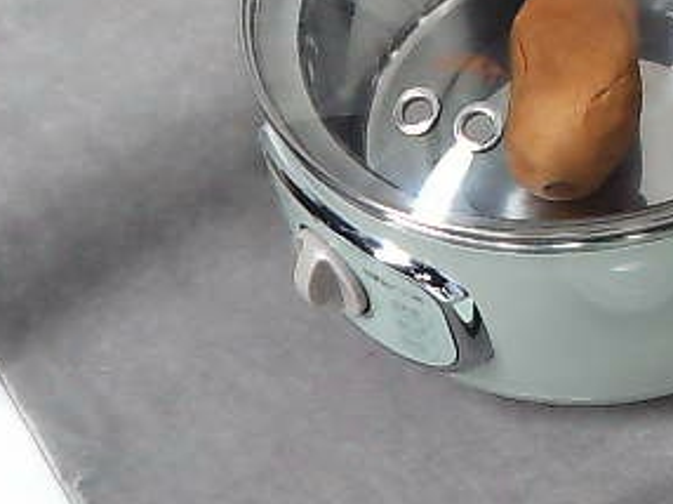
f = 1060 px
The distance between the lens and pixel [196, 104] is 59 cm.
The camera is separated from pixel [90, 147] by 59 cm.
Pixel [349, 272] appears at a camera distance of 38 cm.
The Euclidean distance from pixel [163, 295] to pixel [168, 95] measures 13 cm.
Weighing pixel [321, 217] against pixel [168, 95] for camera distance, the nearer is pixel [321, 217].
